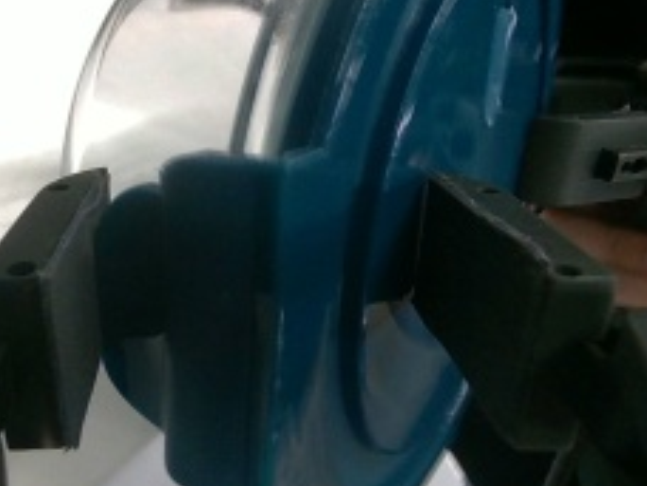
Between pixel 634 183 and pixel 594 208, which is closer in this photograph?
pixel 634 183

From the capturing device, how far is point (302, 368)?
93 millimetres

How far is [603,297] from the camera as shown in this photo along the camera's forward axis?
83 millimetres

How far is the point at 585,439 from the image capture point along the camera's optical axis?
3.24 inches

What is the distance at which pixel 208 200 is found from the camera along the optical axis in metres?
0.082

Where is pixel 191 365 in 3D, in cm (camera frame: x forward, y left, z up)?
(9.0, 2.0, -1.8)

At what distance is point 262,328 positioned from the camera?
0.284ft

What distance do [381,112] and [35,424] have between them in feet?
0.218

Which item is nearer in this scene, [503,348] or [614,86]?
[503,348]

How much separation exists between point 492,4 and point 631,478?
0.092 meters

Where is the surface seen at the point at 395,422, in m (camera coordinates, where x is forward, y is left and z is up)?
(0.145, -0.016, -0.041)

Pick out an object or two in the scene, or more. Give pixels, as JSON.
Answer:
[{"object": "clear bowl", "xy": [194, 63]}]

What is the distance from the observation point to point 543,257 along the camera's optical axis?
8.5 cm

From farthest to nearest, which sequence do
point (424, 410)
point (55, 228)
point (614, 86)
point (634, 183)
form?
point (614, 86) > point (634, 183) > point (424, 410) > point (55, 228)

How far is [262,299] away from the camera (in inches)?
3.35

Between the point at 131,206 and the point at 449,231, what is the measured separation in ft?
0.166

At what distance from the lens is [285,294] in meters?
0.085

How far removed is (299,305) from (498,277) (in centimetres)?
2.8
